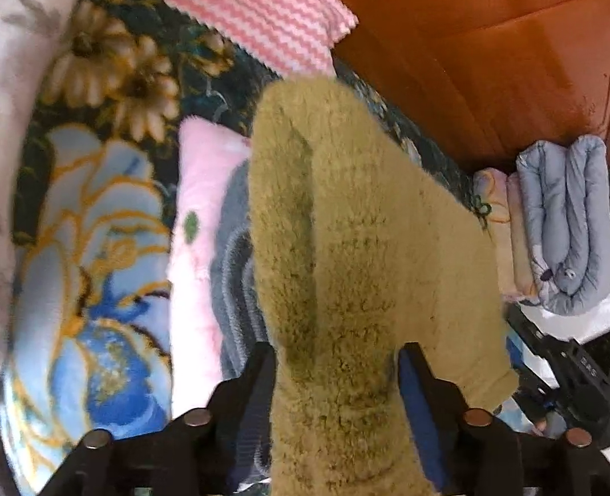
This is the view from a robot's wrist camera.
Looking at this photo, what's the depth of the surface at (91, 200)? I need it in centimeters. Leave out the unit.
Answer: 19.1
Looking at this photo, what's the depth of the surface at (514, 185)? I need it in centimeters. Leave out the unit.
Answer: 88.4
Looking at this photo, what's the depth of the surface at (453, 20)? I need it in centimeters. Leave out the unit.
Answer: 39.9
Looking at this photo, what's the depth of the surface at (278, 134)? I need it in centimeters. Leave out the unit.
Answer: 15.2
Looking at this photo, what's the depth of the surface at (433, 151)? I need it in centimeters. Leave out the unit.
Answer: 75.9
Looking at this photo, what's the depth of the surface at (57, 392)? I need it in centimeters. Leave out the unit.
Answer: 15.3
